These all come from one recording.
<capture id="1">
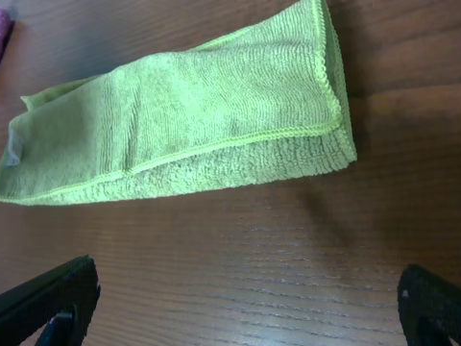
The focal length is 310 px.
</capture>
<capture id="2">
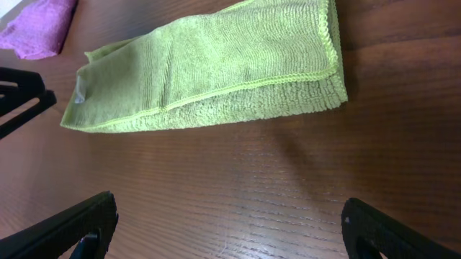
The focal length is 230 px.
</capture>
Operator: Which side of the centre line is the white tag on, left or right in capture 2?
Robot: left
